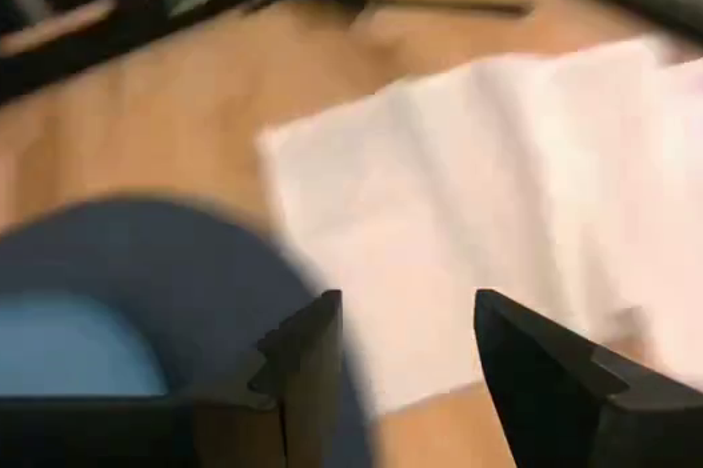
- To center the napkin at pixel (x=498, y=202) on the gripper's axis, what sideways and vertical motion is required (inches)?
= right by 2.9, down by 0.9
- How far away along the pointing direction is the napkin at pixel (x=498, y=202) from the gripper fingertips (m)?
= 0.163
